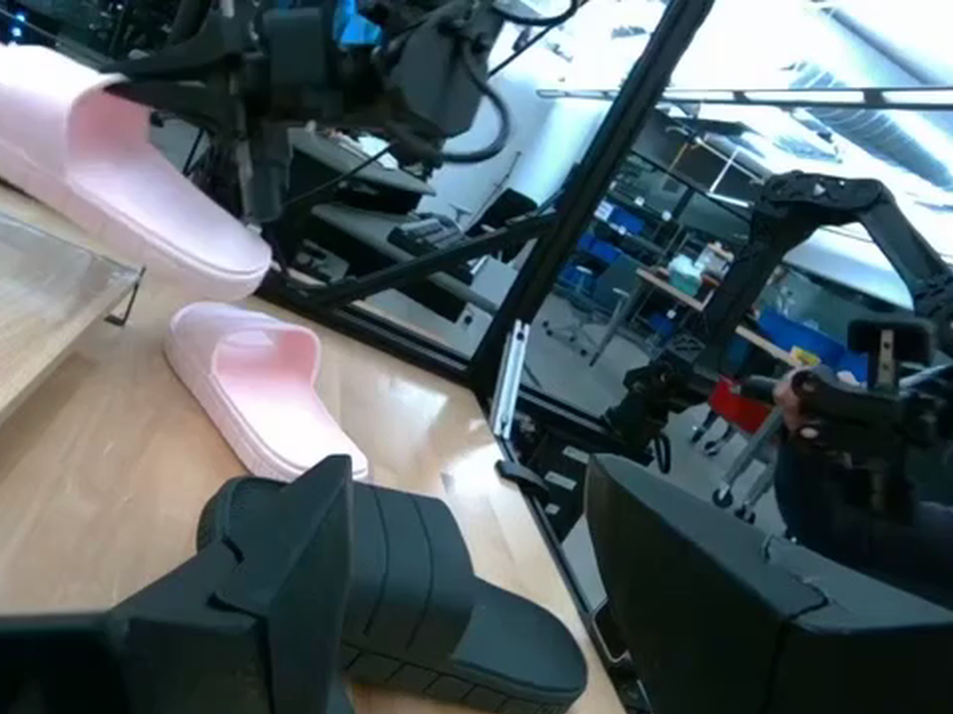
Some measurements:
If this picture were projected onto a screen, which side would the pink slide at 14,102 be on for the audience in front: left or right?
left
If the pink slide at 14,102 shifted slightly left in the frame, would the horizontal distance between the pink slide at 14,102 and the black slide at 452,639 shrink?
no
